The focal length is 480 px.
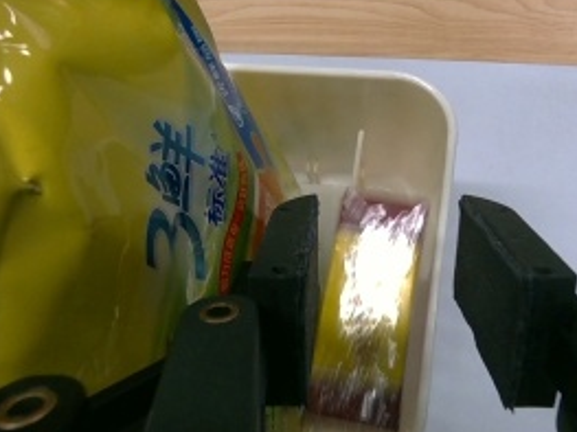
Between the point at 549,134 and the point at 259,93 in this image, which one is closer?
the point at 259,93

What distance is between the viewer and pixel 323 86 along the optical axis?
184 millimetres

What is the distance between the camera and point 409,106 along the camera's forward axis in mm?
178

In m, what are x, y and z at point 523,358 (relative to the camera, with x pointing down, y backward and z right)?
(0.022, -0.071, 0.037)

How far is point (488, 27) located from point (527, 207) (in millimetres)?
131

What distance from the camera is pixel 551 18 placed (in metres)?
0.283

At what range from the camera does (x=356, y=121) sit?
0.199 metres

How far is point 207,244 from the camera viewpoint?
0.087m

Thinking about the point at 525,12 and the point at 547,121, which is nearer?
the point at 547,121

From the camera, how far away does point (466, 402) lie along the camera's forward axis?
0.215 m

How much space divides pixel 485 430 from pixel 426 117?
145 mm

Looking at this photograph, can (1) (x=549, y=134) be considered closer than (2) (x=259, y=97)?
No

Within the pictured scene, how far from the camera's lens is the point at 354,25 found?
0.314m

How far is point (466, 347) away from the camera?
0.222 metres

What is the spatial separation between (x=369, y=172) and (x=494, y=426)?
0.431ft

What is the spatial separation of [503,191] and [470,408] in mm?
110

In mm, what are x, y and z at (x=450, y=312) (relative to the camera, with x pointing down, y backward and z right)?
(48, -229, 81)
